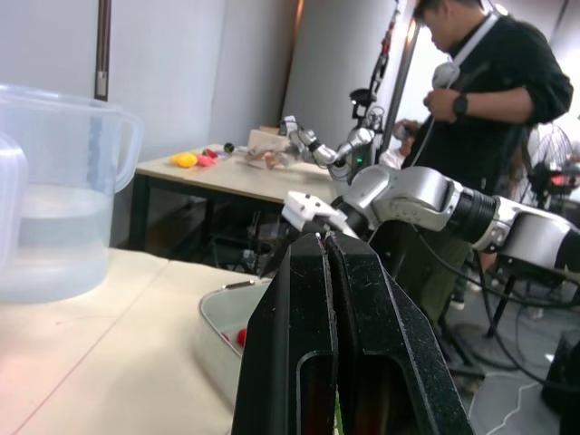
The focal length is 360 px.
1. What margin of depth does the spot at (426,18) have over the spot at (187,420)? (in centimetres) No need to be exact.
69 centimetres.
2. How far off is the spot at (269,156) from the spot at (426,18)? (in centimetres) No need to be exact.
88 centimetres.
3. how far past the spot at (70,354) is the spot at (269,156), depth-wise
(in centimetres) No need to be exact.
131 centimetres.
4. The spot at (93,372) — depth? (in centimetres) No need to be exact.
38 centimetres.
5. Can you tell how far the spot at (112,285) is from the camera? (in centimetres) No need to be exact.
55 centimetres.
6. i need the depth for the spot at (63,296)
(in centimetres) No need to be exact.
49 centimetres.
